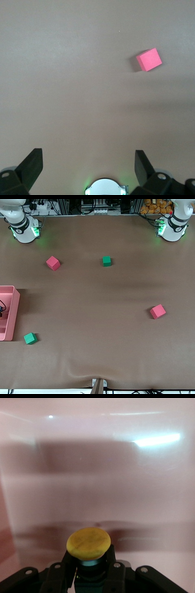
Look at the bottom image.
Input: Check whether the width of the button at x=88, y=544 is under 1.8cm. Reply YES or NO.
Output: NO
